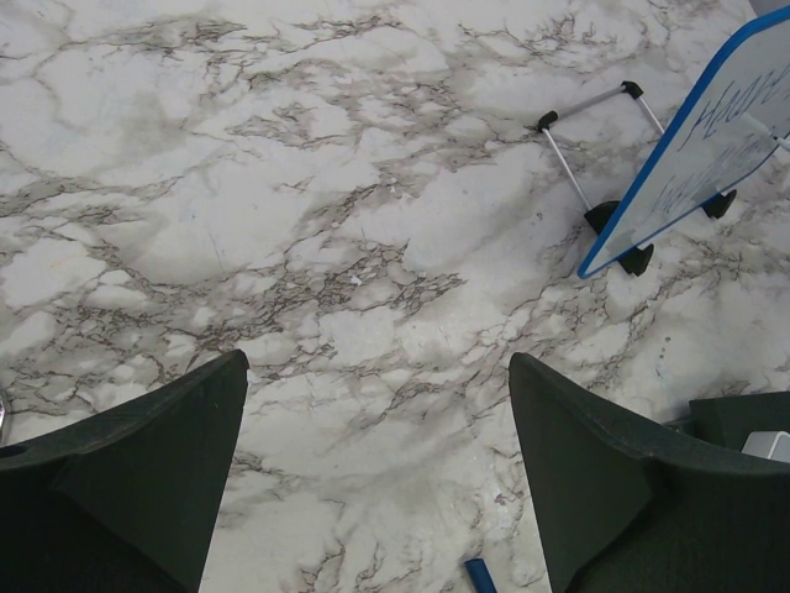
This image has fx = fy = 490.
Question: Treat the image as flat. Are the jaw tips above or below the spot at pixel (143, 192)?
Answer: below

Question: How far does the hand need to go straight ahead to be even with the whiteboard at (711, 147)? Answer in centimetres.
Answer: 23.1 cm

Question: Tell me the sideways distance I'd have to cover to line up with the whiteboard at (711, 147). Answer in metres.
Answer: 0.237 m to the right

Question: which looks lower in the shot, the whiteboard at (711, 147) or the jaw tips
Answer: the jaw tips

